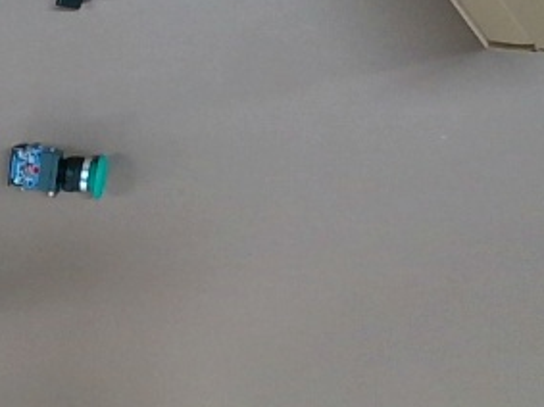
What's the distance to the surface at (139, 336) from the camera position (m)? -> 0.669
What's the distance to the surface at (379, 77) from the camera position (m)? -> 0.642
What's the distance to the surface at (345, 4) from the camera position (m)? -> 0.621
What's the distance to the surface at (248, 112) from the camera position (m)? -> 0.632
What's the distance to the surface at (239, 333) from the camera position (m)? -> 0.682
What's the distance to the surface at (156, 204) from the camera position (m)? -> 0.640
